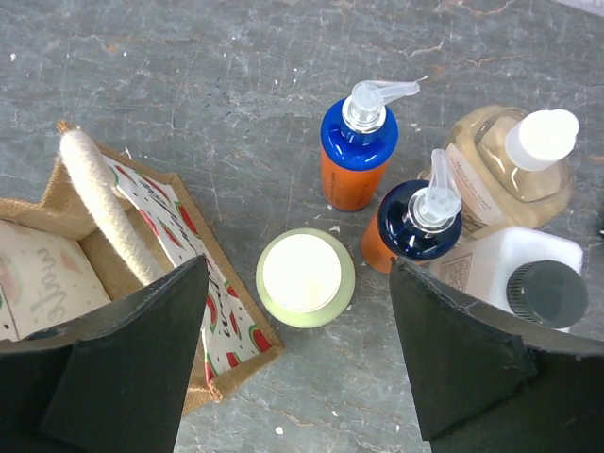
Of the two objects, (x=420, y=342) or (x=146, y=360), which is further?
(x=420, y=342)

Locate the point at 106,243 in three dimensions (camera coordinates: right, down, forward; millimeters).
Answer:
(-209, 16, 390)

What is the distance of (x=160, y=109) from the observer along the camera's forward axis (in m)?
0.423

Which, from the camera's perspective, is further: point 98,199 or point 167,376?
point 98,199

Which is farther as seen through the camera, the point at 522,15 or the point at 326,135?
the point at 522,15

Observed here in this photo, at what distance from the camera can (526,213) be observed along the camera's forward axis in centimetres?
23.2

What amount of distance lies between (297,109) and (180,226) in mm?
195

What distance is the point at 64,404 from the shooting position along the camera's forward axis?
6.0cm

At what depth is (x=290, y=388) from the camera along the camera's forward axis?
35.4 cm

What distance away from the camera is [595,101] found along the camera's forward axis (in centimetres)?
39.1

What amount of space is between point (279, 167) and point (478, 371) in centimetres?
34.3

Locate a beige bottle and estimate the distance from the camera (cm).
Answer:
(510, 165), 22.2 cm

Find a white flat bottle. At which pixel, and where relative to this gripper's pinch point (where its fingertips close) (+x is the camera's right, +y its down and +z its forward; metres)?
(524, 274), offset (0.118, 0.007, 0.041)

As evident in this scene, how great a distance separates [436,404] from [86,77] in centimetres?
50.5

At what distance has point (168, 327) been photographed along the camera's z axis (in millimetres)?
105

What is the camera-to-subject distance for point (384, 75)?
0.413 m

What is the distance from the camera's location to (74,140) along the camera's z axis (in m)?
0.138

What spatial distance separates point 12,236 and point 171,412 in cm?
27.2

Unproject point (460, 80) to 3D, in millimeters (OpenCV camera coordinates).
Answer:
(176, -163, 406)

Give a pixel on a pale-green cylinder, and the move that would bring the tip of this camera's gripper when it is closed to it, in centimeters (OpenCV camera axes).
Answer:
(305,278), offset (0.4, 1.3, 6.9)
